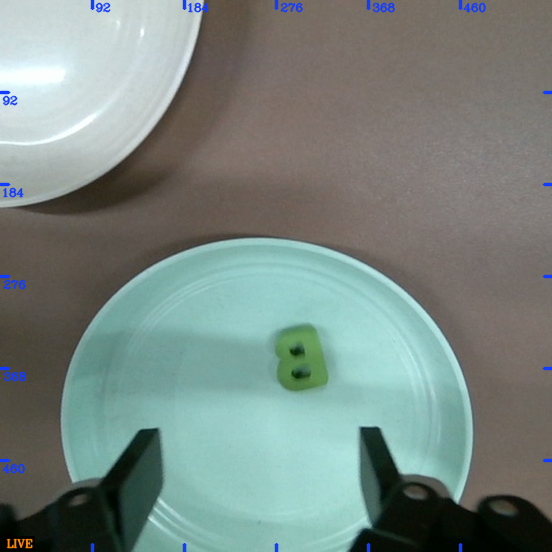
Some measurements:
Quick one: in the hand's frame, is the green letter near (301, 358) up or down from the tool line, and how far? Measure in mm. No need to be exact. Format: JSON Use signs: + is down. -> {"down_mm": -15}
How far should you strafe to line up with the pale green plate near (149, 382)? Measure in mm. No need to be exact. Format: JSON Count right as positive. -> {"right_mm": -60}
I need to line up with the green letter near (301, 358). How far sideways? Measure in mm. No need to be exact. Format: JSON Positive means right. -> {"right_mm": 17}
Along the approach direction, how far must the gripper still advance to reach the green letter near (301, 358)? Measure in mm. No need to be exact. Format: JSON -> {"value_mm": 57}
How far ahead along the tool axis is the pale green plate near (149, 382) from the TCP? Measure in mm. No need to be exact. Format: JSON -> {"value_mm": 66}
